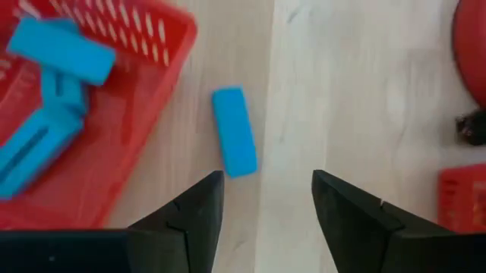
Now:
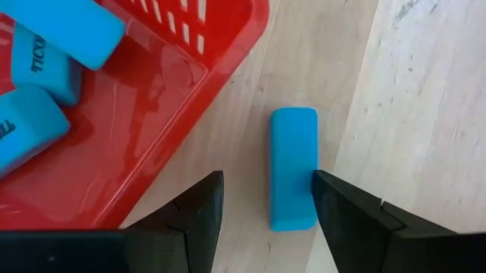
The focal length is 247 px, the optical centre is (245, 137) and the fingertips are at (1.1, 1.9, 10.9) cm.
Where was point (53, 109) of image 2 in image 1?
[73, 119]
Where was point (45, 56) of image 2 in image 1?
[65, 85]
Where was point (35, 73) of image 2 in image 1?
[59, 97]
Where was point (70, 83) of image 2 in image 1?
[82, 99]
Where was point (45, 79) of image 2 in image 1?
[66, 99]
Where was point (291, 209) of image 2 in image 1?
[237, 157]
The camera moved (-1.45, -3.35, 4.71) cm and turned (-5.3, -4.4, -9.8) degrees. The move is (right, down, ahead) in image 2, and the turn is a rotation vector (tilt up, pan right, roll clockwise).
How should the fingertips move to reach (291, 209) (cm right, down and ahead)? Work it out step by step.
In image 1: (237, 157)
Lens distortion: small
With the camera's turn undone = (237, 157) rotated by (5.3, 4.4, 9.8) degrees = (255, 134)
Disparity in y = 134 - 209 = -75 px
Pixels from centre = 134 - 137 = -3 px
Depth = (focal length * move down - pixels from centre * move ahead) / disparity = (247 * (-3.35) - (-3) * 4.71) / (-75) = (-827.45 - (-14.13)) / (-75) = -813.32 / (-75) = 10.8 cm
Right of the camera = (x - centre x) * depth / focal length = (291 - 245) * 10.8 / 247 = 2.0 cm
Down from the camera = (y - centre y) * depth / focal length = (209 - 137) * 10.8 / 247 = 3.1 cm
From the fingertips = (right, down, depth) - fingertips = (2.0, 3.1, 10.8) - (1.1, 1.9, 10.9) = (0.9, 1.2, -0.1) cm
Is that point where the fingertips would close? maybe
